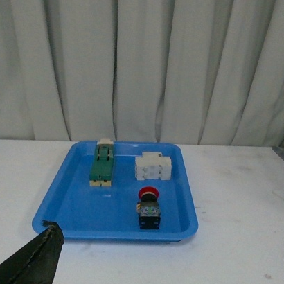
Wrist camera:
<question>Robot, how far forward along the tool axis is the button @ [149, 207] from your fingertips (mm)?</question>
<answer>290 mm.</answer>
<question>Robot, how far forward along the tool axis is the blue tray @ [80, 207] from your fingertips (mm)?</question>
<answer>326 mm.</answer>
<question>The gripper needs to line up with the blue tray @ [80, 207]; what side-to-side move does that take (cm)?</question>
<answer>12.6 cm to the left.</answer>
